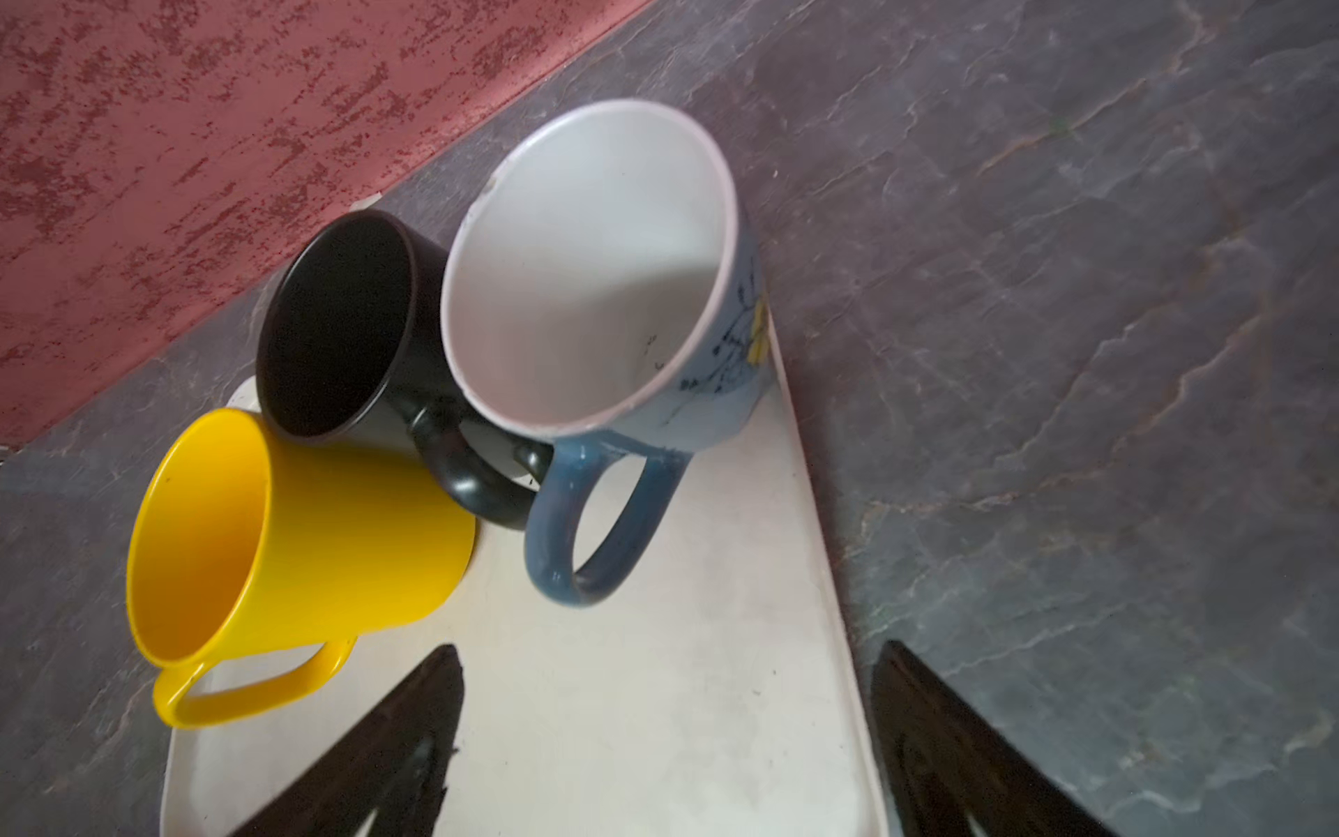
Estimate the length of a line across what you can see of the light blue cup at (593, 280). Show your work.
Actual span ~ 11.4 cm
Edge pixels: (537, 131), (674, 491)
Apparent span = sqrt((674 - 537)**2 + (491 - 131)**2) = 385 px
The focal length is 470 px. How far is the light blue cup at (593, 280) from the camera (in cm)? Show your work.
Distance from the camera = focal length * actual span / apparent span = 470 * 11.4 / 385 = 13.9 cm
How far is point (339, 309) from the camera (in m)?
0.188
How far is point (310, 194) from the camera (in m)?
0.362
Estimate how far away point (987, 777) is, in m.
0.062
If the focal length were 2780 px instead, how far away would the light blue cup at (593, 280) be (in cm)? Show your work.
Distance from the camera = focal length * actual span / apparent span = 2780 * 11.4 / 385 = 82.3 cm
